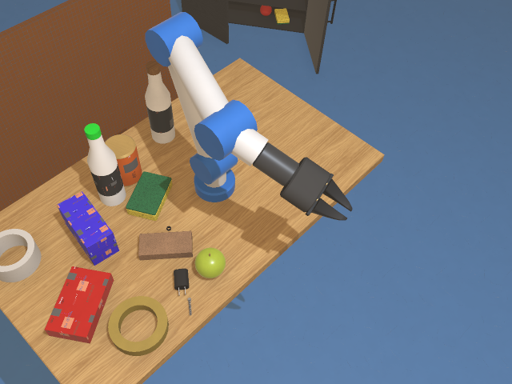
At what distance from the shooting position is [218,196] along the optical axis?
121.1cm

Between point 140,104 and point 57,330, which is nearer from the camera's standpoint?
point 57,330

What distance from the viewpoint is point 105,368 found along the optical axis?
995 mm

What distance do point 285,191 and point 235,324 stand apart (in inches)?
45.39

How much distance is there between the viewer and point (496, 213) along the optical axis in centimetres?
226.5

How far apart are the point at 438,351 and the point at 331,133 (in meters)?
1.008

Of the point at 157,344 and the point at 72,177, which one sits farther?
the point at 72,177

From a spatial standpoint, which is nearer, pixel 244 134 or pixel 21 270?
pixel 244 134

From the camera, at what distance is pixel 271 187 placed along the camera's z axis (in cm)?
126.5

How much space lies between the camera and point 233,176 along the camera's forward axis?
1236mm

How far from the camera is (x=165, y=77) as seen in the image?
185.5cm

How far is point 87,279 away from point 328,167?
62.8 centimetres

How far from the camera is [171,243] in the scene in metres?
1.135

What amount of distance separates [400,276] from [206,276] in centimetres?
120.2

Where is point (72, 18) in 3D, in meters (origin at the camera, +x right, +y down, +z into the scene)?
(-0.502, -0.476, 1.423)

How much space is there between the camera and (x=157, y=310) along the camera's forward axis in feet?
3.422

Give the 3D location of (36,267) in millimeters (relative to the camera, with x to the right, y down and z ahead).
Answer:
(-468, 161, 1110)

